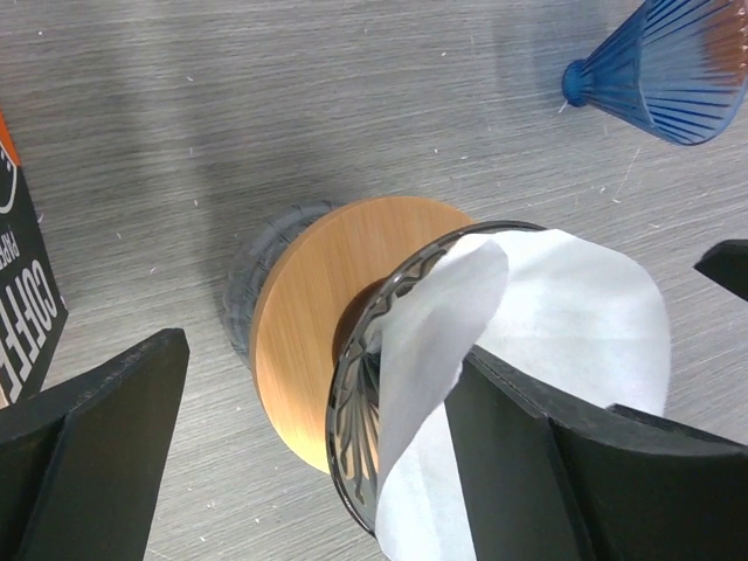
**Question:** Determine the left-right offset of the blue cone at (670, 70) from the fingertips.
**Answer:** 218 mm to the right.

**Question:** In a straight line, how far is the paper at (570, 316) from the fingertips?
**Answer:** I estimate 77 mm.

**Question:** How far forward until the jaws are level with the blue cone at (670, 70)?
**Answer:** 214 mm in the pointing direction.

